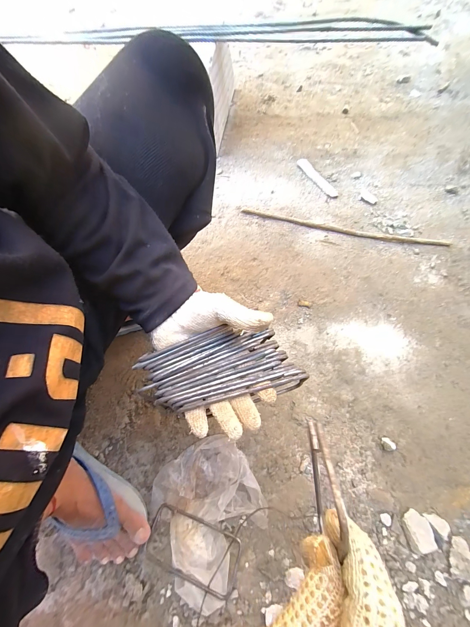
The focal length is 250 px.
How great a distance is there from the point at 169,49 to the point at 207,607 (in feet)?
2.254

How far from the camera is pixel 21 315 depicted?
6.28 inches

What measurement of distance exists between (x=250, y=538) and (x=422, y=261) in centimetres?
66.9

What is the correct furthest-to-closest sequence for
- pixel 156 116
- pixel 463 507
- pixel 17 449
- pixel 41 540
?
1. pixel 463 507
2. pixel 41 540
3. pixel 156 116
4. pixel 17 449

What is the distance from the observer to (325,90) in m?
0.782

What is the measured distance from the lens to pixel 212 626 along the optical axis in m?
0.342

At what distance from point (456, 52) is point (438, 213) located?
0.641 metres

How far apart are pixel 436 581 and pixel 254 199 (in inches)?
31.88

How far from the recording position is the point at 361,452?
0.465 meters

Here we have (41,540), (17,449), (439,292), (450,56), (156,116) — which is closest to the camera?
(17,449)

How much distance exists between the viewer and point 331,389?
0.497m

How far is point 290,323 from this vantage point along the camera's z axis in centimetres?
55.2

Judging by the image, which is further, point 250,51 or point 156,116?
point 250,51

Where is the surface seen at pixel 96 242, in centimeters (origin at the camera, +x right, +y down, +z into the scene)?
(-13.1, -6.8, 23.8)

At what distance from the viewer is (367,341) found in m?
0.536

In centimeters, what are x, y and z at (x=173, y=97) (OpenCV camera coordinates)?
(-6.4, -22.3, 25.9)

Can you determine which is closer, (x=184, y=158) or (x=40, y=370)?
(x=40, y=370)

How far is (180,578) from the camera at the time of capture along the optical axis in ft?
1.202

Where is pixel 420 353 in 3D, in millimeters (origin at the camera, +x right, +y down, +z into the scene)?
(391, 83, 527)

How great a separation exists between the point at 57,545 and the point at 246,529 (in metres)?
0.296

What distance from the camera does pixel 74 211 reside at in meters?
0.232

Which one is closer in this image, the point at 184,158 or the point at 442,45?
the point at 184,158

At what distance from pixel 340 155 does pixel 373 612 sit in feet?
2.776
